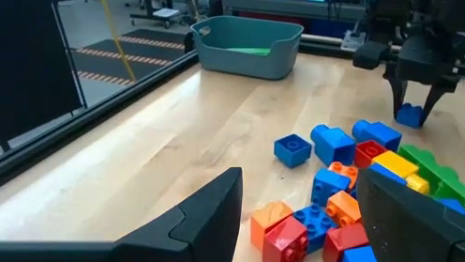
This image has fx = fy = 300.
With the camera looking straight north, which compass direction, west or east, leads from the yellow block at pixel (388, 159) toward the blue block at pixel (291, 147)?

west

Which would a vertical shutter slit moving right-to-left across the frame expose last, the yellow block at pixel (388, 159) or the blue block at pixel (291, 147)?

the blue block

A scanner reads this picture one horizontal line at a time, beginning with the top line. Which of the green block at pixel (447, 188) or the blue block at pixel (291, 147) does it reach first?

the blue block

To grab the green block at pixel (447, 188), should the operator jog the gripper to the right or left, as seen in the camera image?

right

